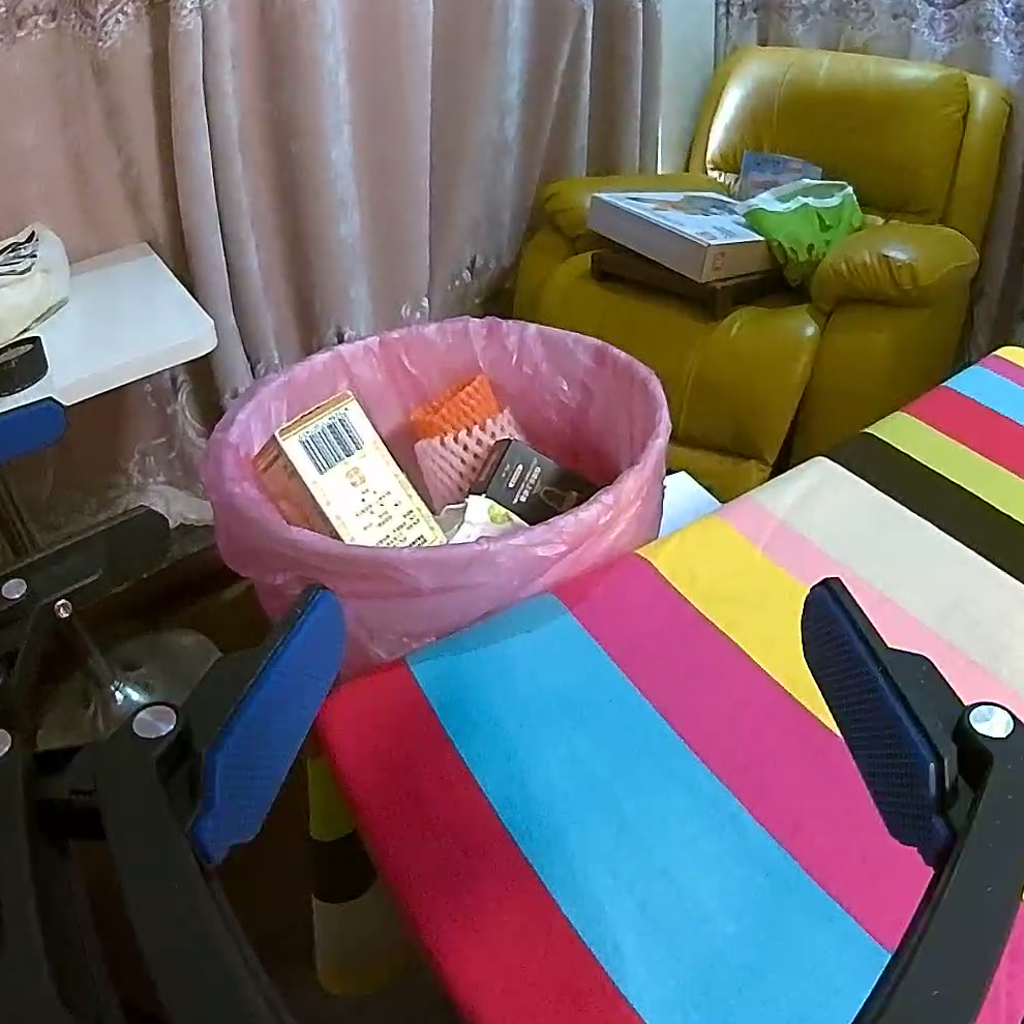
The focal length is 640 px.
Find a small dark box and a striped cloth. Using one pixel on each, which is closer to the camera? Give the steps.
Small dark box: at (520, 479), depth: about 37.3 cm
Striped cloth: at (619, 819), depth: about 17.3 cm
Depths: 17.3 < 37.3
Answer: striped cloth
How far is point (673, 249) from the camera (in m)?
1.09
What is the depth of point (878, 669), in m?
0.08
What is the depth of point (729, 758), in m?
0.19
